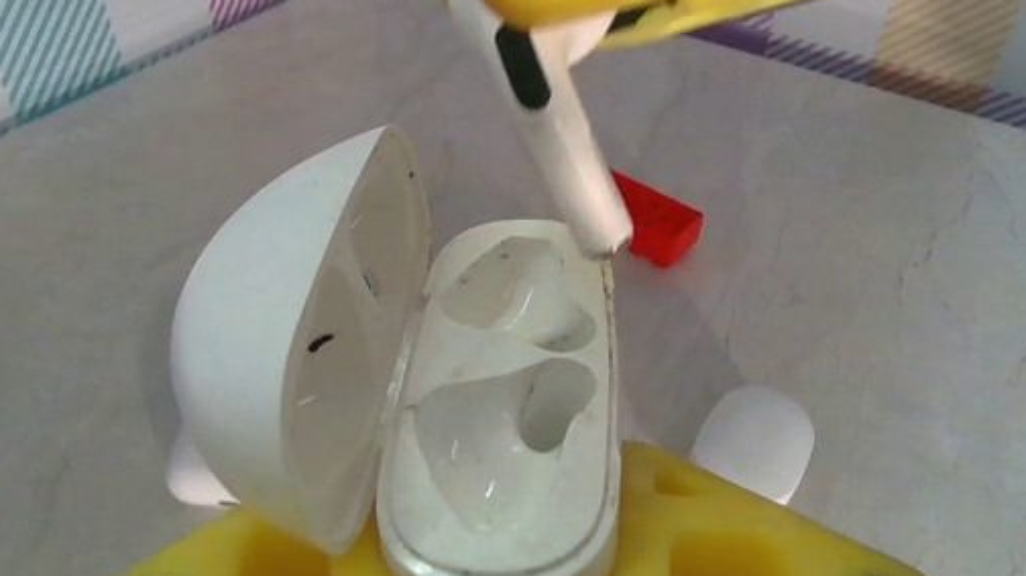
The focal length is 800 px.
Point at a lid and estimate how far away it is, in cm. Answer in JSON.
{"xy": [302, 292], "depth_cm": 6.2}
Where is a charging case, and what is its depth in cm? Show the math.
Location: (357, 373)
Edge pixels: (230, 220), (613, 542)
Apparent size = √((613 - 230)² + (542 - 220)²) = 500 px
Real size ≈ 4.2 cm
Depth = focal length · real size / apparent size = 800 · 4.2 / 500 = 6.7 cm
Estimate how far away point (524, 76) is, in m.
0.070
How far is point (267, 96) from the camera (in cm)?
56.3
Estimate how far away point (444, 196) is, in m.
0.475
